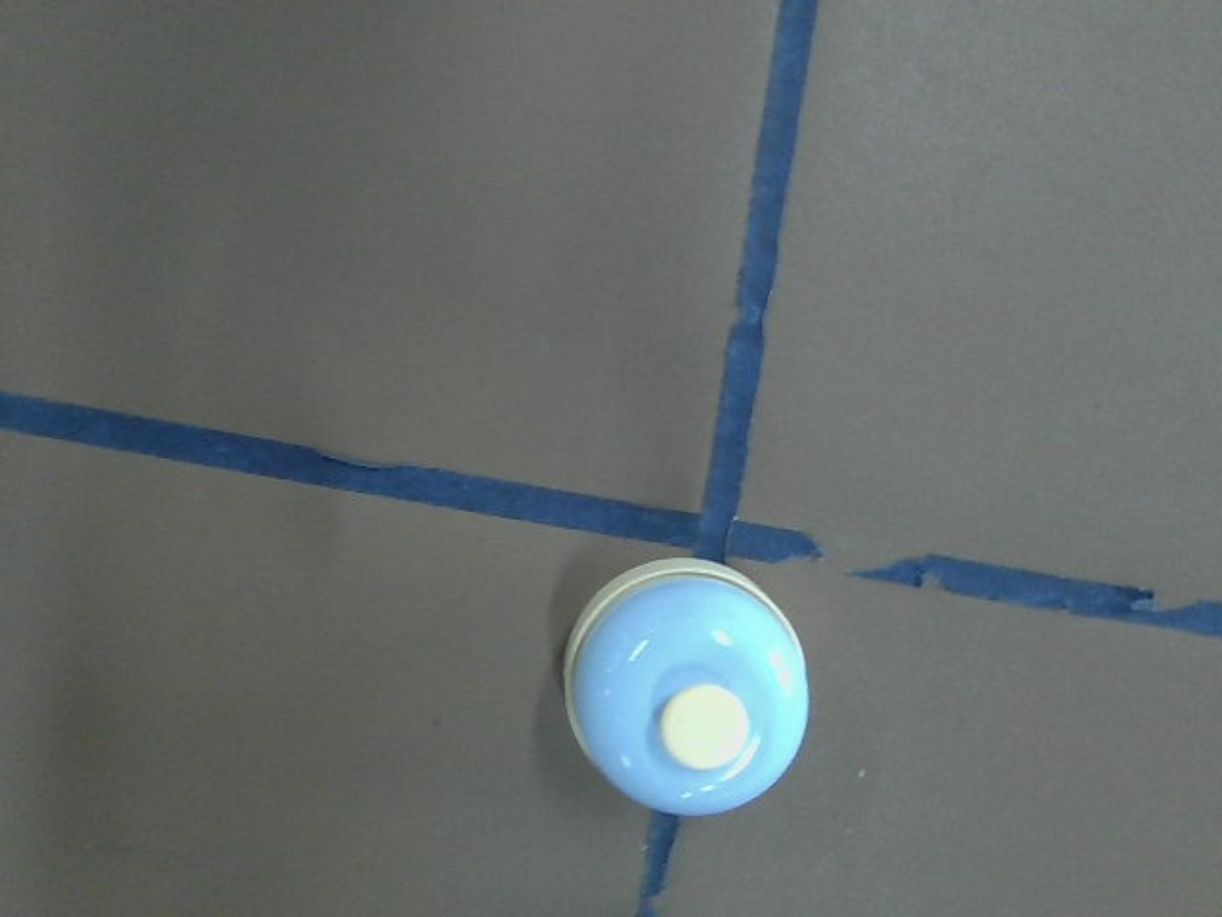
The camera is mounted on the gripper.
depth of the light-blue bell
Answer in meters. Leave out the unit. 0.206
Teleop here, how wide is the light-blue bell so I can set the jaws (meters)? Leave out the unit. 0.058
